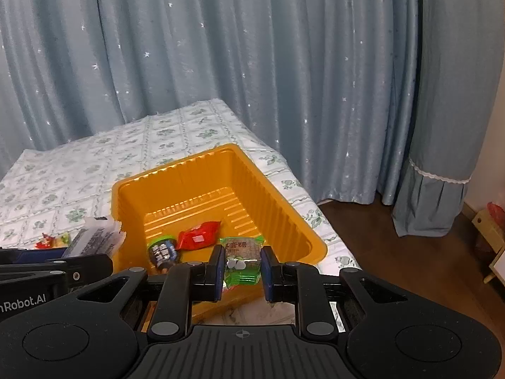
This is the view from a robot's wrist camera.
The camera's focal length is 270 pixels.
I'd like to know the width of the red candy packet. In mm, please. Format: JSON Answer: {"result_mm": 30}
Please, the length of the red candy packet? In mm, please. Format: JSON Answer: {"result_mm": 56}
Which object has the greater depth, the orange tray or the red candy packet? Format: JSON Answer: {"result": "orange tray"}
